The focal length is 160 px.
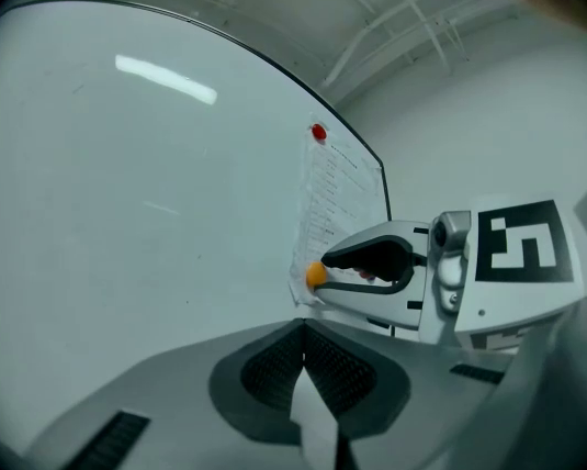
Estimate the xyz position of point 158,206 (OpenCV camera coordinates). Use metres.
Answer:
(-0.099, -0.021, 0.103)

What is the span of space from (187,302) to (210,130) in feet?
0.505

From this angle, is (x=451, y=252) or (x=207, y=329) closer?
(x=451, y=252)

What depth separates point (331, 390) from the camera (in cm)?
7.4

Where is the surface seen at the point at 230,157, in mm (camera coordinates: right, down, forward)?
(-61, -75, 147)

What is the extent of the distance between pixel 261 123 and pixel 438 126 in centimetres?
138.4

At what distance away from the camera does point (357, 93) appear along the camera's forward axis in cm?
152.4

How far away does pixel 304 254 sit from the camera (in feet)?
0.585

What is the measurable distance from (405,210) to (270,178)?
106.5 cm

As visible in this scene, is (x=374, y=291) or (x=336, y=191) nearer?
(x=374, y=291)

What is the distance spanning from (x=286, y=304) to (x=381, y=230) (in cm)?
11.9

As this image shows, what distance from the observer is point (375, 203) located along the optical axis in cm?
33.2

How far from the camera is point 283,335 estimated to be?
0.282 feet

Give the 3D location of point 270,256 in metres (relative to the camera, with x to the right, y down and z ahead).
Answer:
(-0.022, 0.020, 0.154)

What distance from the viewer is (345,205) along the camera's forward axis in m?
0.253

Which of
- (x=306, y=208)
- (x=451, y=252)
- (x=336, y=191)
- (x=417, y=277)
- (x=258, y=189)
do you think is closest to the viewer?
(x=451, y=252)

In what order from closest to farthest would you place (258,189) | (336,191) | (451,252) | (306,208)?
(451,252), (258,189), (306,208), (336,191)

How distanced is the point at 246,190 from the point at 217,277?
82 mm

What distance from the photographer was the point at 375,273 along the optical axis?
6.81 inches

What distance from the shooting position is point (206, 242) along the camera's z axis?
0.398ft

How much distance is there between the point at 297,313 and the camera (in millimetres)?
160

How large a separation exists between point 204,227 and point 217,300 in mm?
57
